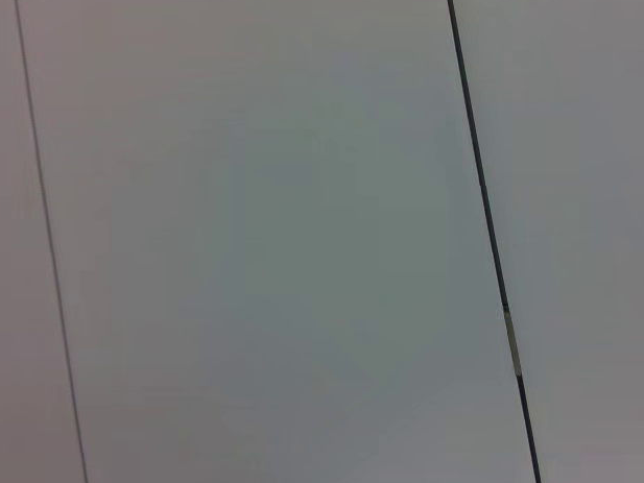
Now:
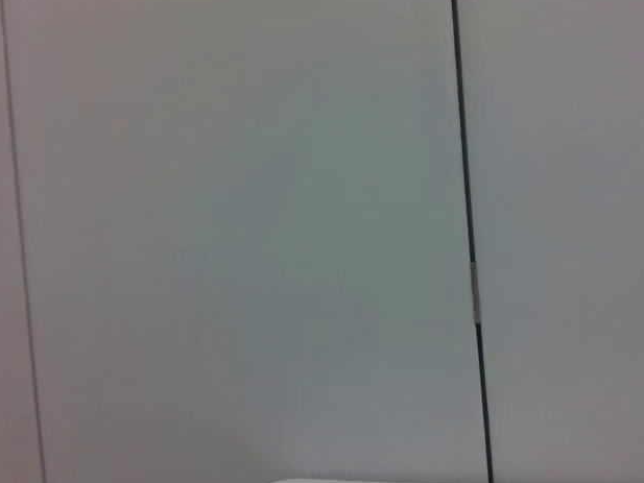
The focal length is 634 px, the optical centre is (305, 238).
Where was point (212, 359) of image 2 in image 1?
[253, 424]
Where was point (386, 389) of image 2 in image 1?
[431, 445]
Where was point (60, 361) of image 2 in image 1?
[105, 435]
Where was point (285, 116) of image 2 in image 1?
[307, 180]
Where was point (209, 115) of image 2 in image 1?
[233, 185]
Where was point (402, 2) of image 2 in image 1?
[411, 64]
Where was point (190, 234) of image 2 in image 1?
[223, 301]
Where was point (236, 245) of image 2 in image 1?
[268, 309]
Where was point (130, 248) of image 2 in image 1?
[166, 319]
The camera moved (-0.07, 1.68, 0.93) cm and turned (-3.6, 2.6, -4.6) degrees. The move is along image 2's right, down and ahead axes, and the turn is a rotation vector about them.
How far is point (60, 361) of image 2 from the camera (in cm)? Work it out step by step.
Same point in image 1: (105, 435)
Lens distortion: small
Corrected for the turn = (105, 435) rotated by (3.6, -2.6, 4.6) degrees = (63, 377)
Parallax in y = 377 − 361 = 16 px
Pixels from centre = 377 − 238 = 139 px
Depth = (focal length × move down − pixels from centre × move ahead) ÷ parallax = (634 × 1.68 − 139 × 0.93) ÷ 16 = (1065.12 − 129.27) ÷ 16 = 935.85 ÷ 16 = 58.5 cm
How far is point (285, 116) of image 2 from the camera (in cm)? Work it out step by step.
Same point in image 1: (307, 180)
Lens distortion: small
Corrected for the turn = (307, 180) rotated by (3.6, -2.6, 4.6) degrees = (284, 139)
Parallax in y = 139 − 116 = 23 px
Pixels from centre = 139 − 238 = -99 px
Depth = (focal length × move down − pixels from centre × move ahead) ÷ parallax = (634 × 1.68 − (-99) × 0.93) ÷ 23 = (1065.12 − (-92.07)) ÷ 23 = 1157.19 ÷ 23 = 50.3 cm
